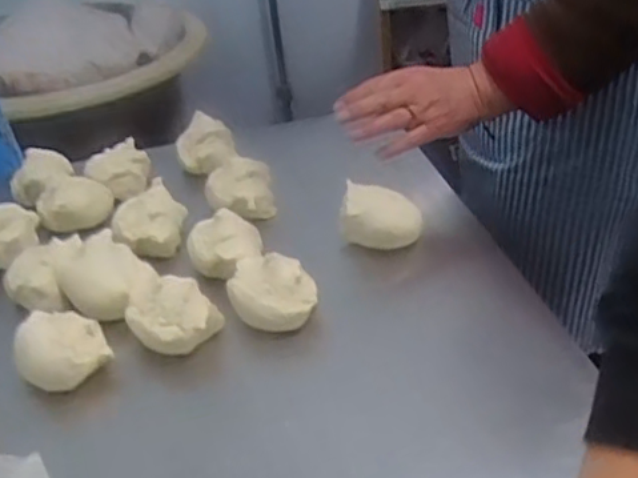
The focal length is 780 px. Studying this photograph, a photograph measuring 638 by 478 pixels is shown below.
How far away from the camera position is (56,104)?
1.285 metres

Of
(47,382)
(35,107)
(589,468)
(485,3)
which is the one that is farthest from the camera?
(35,107)

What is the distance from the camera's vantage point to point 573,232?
3.272ft

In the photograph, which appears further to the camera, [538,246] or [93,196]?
[538,246]

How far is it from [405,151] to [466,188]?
0.213 m

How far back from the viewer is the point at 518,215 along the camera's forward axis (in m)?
0.996

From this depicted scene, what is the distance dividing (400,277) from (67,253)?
0.336m

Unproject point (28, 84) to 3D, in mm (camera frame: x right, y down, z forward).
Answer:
(-510, -273, 1416)

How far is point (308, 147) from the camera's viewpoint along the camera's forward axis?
40.57 inches

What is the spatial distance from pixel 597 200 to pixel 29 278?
66.1 centimetres

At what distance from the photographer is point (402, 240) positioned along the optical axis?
0.759 metres

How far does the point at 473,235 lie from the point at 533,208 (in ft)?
0.587

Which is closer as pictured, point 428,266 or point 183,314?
point 183,314

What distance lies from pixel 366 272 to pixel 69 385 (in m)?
0.316

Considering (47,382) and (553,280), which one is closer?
(47,382)

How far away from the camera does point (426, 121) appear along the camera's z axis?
787mm

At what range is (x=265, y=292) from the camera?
0.679 m

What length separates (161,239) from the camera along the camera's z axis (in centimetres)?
78.3

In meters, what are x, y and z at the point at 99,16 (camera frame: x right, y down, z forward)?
(-0.433, -0.441, 1.578)

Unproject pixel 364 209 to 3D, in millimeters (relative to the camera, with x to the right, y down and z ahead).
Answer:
(44, -28, 749)

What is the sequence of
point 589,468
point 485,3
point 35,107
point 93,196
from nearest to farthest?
1. point 589,468
2. point 93,196
3. point 485,3
4. point 35,107

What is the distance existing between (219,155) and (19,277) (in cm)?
27.8

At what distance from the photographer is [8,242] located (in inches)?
30.79
